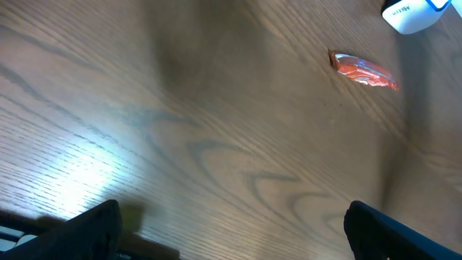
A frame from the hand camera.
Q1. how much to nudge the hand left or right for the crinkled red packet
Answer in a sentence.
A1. The side offset from the fingertips to the crinkled red packet works out to 23.0 centimetres to the right.

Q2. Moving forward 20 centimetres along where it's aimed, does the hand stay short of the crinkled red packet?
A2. Yes

